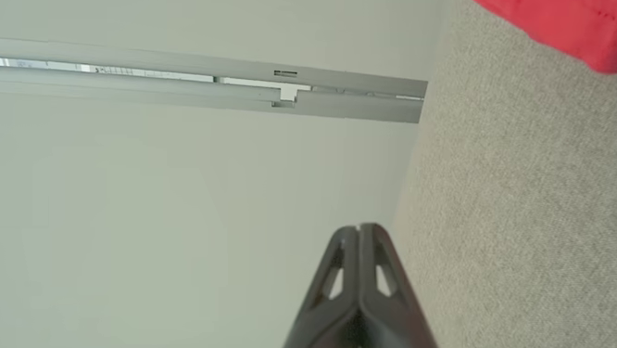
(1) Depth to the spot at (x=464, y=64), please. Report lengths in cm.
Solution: Roughly 30.5 centimeters
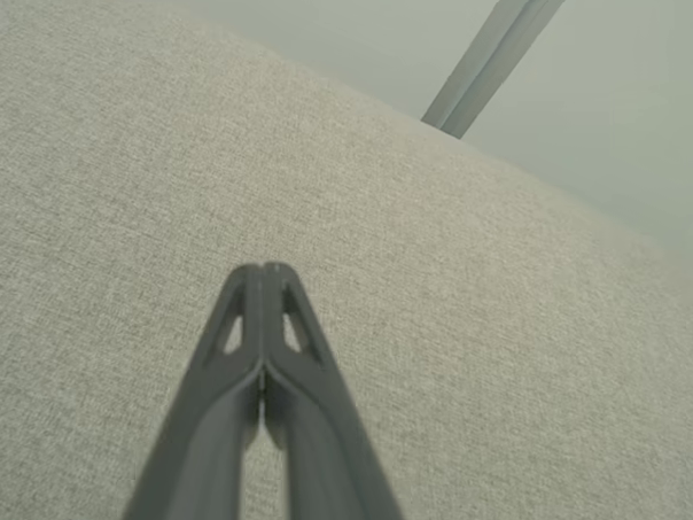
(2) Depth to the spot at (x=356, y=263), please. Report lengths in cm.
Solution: Roughly 27.1 centimeters
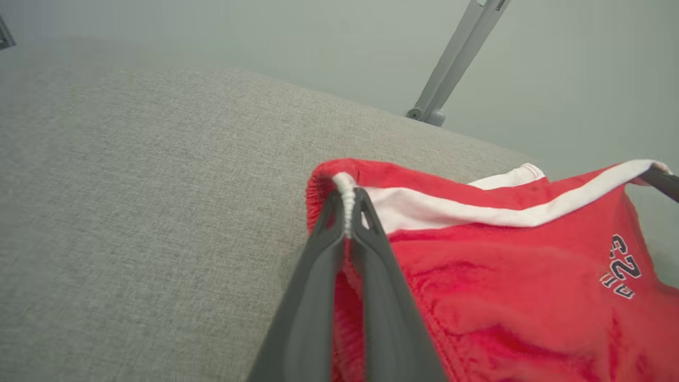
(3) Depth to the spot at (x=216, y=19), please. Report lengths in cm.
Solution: Roughly 50.7 centimeters
